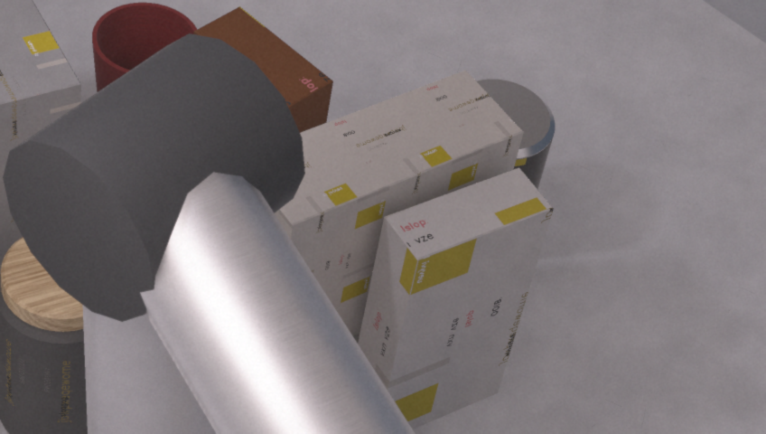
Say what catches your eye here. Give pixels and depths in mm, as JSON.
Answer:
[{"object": "box", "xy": [453, 293], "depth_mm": 1108}]

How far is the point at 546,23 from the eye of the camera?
1486mm

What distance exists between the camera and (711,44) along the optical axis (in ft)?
4.91

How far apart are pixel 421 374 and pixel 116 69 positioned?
0.28 metres

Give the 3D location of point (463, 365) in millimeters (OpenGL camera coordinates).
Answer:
(50, -92, -1179)

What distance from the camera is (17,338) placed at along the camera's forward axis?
1.08 m

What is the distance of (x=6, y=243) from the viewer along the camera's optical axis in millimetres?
1129

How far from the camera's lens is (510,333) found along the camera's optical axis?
118.3cm

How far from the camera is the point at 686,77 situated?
1467 millimetres

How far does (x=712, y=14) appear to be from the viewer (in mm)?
1522

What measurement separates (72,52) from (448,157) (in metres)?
0.41

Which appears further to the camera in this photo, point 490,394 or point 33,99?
point 490,394

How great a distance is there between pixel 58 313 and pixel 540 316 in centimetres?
36.4

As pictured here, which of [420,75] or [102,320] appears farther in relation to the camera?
[420,75]

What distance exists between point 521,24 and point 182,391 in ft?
2.20

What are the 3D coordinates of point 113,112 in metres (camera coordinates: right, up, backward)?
(-0.112, 0.043, -0.790)

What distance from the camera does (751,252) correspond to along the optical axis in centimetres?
135.0

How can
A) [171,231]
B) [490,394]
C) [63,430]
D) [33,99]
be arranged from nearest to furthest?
[171,231], [33,99], [63,430], [490,394]
